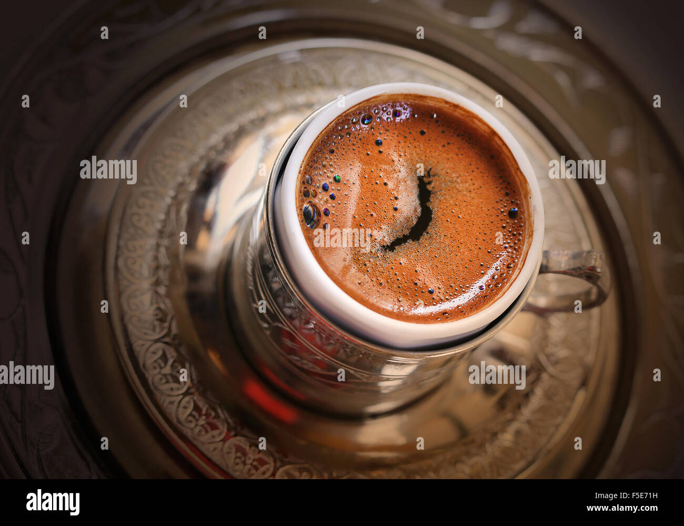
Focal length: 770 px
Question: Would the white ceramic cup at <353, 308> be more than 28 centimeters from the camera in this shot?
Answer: no

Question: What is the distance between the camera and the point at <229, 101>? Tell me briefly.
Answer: Estimated at 23.1 centimeters.

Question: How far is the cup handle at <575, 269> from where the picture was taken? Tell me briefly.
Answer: It's 19.5 centimeters away.

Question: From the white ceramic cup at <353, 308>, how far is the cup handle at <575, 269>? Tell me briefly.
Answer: About 6.3 centimeters.

